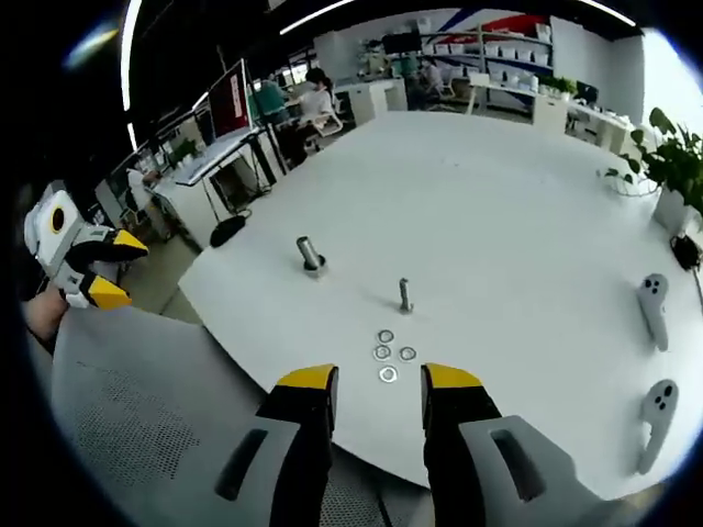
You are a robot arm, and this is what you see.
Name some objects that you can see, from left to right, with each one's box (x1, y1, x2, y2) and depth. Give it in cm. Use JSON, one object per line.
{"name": "white desk", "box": [152, 128, 282, 248], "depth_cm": 143.6}
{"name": "white desk", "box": [180, 112, 703, 497], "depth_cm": 30.6}
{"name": "small metal bolt", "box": [297, 236, 322, 270], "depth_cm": 32.1}
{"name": "white desk", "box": [334, 78, 408, 126], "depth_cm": 283.8}
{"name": "metal washer", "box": [373, 345, 392, 361], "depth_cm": 24.5}
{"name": "metal washer", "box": [377, 329, 394, 345], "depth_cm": 25.8}
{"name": "metal washer", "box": [379, 366, 398, 383], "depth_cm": 22.7}
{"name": "metal washer", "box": [399, 347, 417, 362], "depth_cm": 23.9}
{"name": "small metal bolt", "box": [400, 278, 413, 314], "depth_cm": 27.0}

